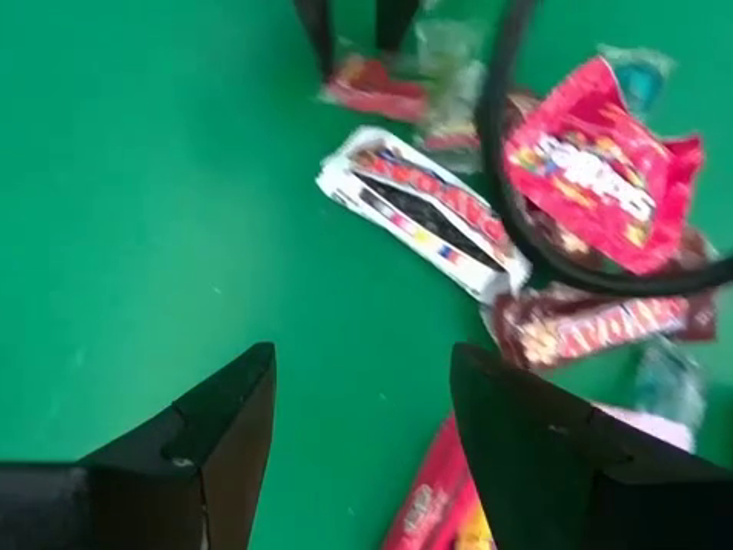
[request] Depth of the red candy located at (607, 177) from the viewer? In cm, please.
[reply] 20.7 cm
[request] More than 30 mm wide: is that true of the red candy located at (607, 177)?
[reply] Yes
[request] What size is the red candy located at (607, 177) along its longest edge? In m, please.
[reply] 0.080 m
